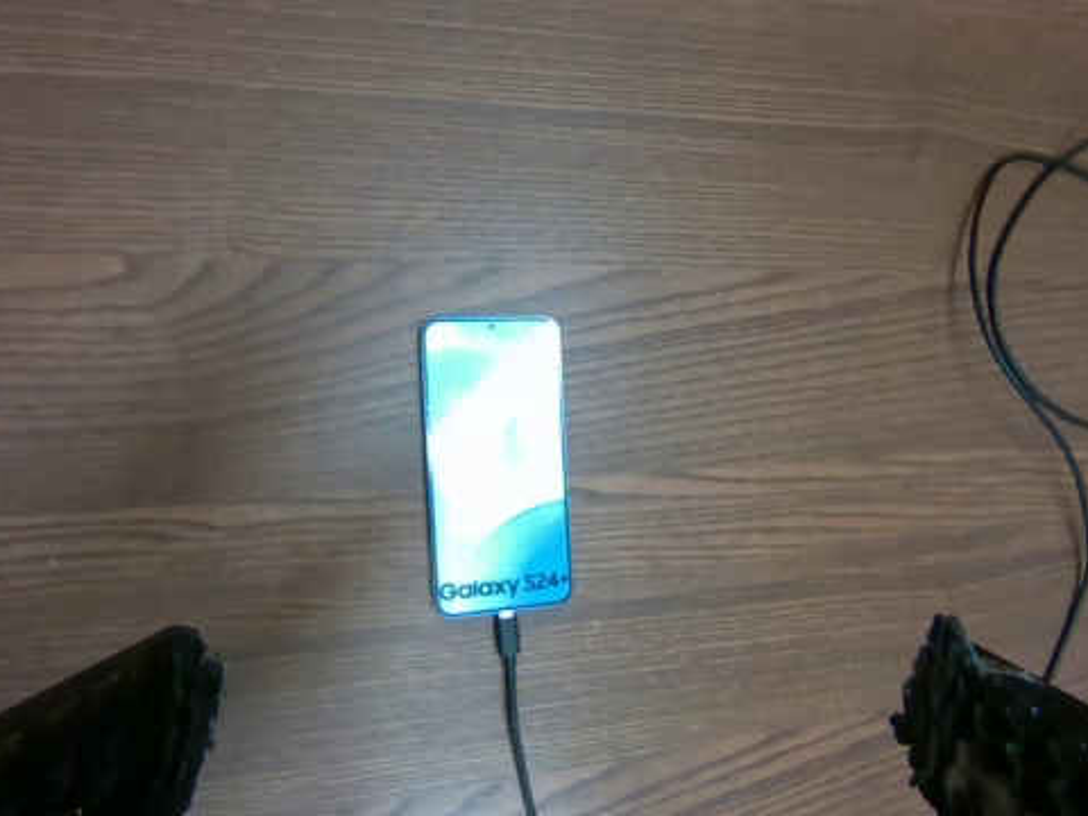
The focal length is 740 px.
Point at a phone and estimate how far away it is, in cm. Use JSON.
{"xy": [488, 354], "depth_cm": 39.9}
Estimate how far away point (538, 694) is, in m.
0.409
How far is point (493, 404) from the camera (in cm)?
39.9
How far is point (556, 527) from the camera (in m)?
0.406
